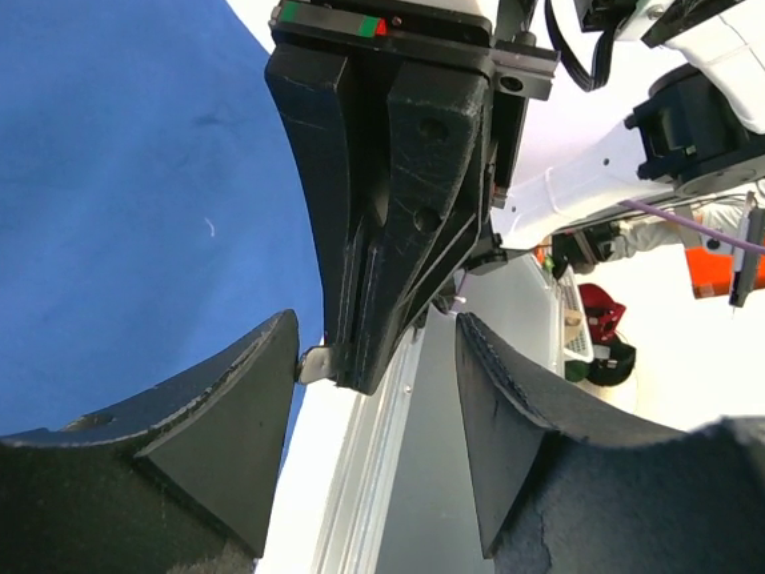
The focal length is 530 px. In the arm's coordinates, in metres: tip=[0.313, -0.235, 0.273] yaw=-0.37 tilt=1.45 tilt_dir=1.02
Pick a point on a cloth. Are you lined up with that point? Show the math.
Cloth: pixel (141, 224)
Going straight down, the gripper lands at: (12, 409)
Gap right in the image ≈ 0.042 m
Gap up in the image ≈ 0.138 m
Image right, in the arm's axes = (cos(yaw), sin(yaw)) = (cos(-0.37), sin(-0.37)) = (0.932, -0.362)
Image up, in the arm's axes = (-sin(yaw), cos(yaw)) = (0.362, 0.932)
Move = gap right * image right + gap up * image up = 0.042 * (0.932, -0.362) + 0.138 * (0.362, 0.932) = (0.089, 0.113) m
Target = tip + move = (0.313, -0.235) + (0.089, 0.113) = (0.402, -0.122) m
Distance to move = sqrt(0.089^2 + 0.113^2) = 0.144 m
Lined up (within 0.02 m)? 0.144 >= 0.02, so no
